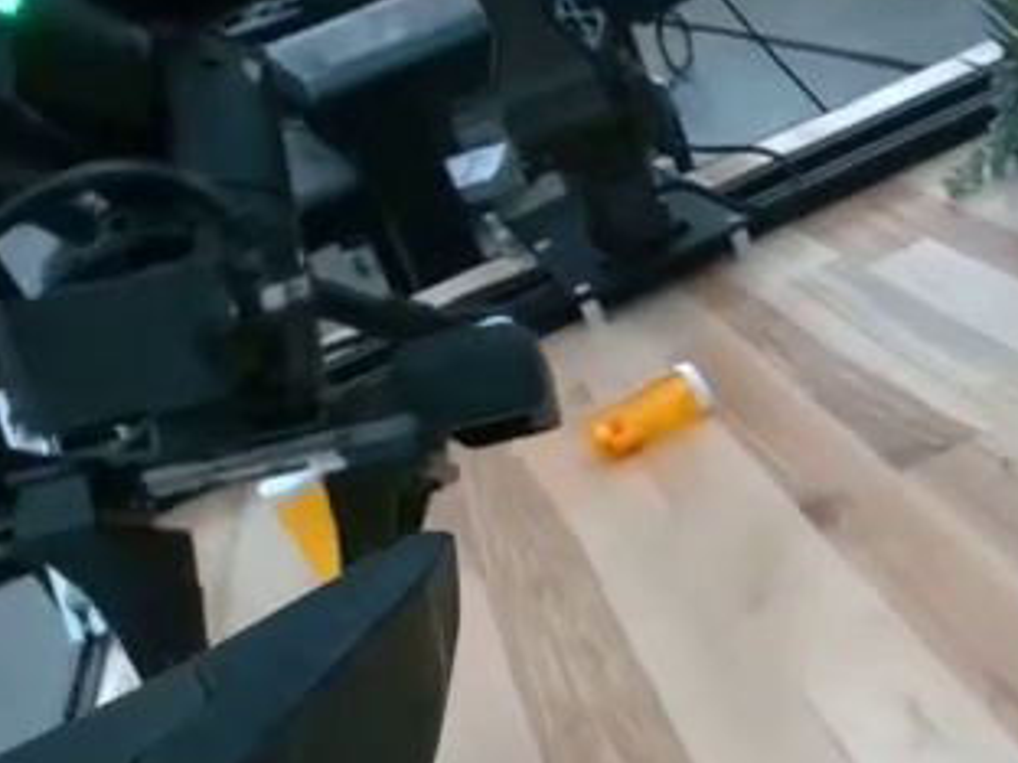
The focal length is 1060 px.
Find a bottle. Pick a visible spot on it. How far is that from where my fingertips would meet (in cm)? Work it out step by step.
Where the fingertips would meet: pixel (758, 577), depth ≈ 10.9 cm
Bottle: pixel (667, 405), depth ≈ 52.7 cm
Ahead = object depth − fingertip depth = 52.7 − 10.9 = 41.8 cm
Right of the fingertips ≈ -0.5 cm
Down from the fingertips ≈ -1.4 cm
Distance = √(ahead² + right² + down²) = √(41.8² + (-0.5)² + (-1.4)²) = 41.8 cm
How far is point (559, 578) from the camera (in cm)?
45.8
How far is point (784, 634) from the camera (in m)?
0.383
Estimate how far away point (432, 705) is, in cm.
9.6
